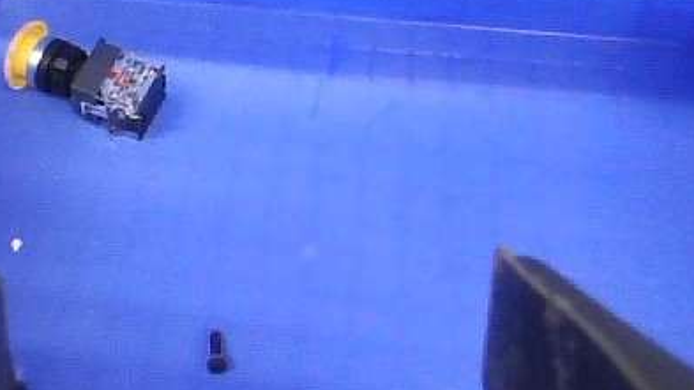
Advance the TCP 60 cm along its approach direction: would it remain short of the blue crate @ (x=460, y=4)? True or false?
False
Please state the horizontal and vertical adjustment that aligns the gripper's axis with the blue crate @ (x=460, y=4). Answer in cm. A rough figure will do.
Right: 12 cm, down: 5 cm
